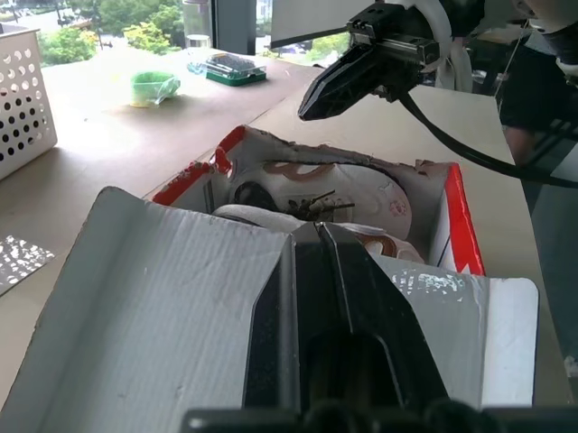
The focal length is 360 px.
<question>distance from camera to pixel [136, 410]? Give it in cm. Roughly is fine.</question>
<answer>13</answer>
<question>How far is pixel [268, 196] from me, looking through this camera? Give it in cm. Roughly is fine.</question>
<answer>28</answer>
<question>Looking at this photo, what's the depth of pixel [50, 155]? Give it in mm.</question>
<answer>399</answer>
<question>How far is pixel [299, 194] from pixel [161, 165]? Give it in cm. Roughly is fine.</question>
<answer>20</answer>
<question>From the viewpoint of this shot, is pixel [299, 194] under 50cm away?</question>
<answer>Yes</answer>
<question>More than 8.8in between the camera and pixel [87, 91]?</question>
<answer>Yes</answer>
